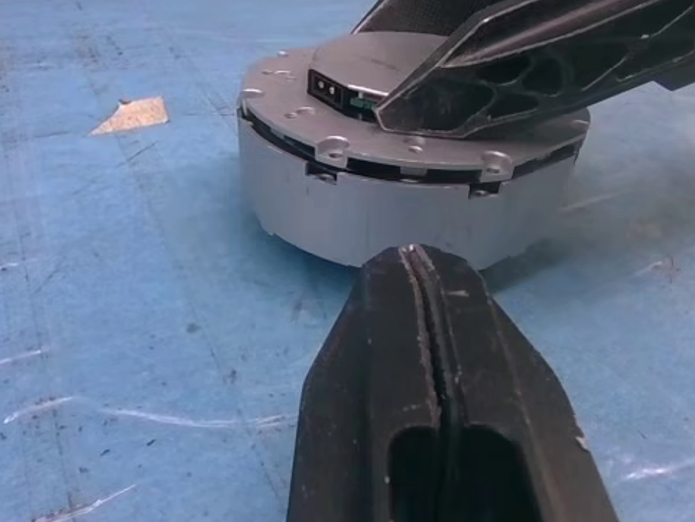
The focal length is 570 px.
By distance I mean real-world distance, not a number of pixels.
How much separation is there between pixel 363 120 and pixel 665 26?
0.065 m

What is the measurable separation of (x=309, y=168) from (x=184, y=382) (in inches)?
2.07

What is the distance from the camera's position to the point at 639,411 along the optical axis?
11.8 cm

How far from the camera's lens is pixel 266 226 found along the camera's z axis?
14.6 centimetres

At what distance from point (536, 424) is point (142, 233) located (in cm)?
12.5

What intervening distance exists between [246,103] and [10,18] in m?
0.243

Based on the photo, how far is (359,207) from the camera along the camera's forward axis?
127 mm

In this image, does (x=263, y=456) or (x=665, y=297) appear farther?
(x=665, y=297)

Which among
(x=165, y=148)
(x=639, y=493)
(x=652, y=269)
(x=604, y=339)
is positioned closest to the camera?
(x=639, y=493)

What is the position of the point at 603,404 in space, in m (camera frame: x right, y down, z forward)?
(0.053, 0.030, 0.119)

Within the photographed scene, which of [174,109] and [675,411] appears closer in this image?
[675,411]

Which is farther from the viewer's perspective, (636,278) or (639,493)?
(636,278)

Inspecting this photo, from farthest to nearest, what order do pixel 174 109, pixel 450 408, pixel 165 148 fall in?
pixel 174 109 → pixel 165 148 → pixel 450 408

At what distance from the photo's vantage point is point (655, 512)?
0.102 meters

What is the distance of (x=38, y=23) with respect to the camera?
0.298 meters

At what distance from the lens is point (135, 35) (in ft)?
0.952

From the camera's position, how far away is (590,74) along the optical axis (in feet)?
0.368

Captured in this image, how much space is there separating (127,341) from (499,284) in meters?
0.090

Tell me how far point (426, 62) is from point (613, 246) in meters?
0.081

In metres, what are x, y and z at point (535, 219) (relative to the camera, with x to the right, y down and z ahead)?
(0.045, -0.010, 0.139)

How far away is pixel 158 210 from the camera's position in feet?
0.546

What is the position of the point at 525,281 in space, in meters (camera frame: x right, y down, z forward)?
(0.046, 0.005, 0.148)

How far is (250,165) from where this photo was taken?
14.3cm
